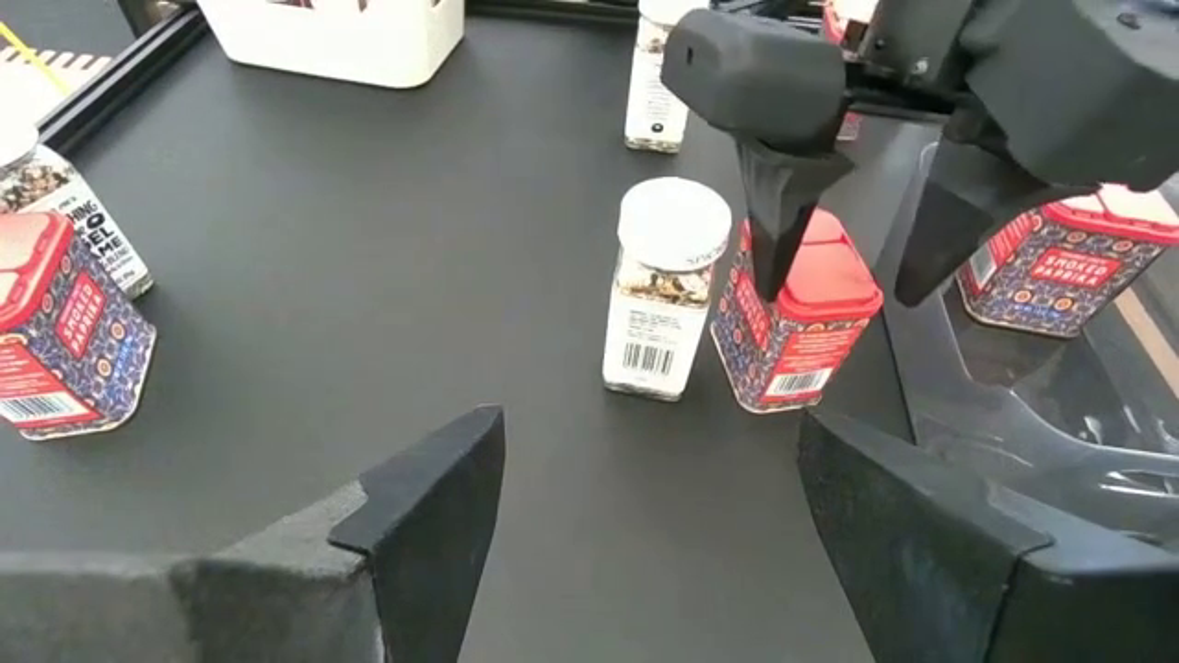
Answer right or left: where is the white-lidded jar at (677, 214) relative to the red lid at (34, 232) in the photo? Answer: right
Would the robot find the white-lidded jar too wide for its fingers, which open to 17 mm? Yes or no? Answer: Yes.
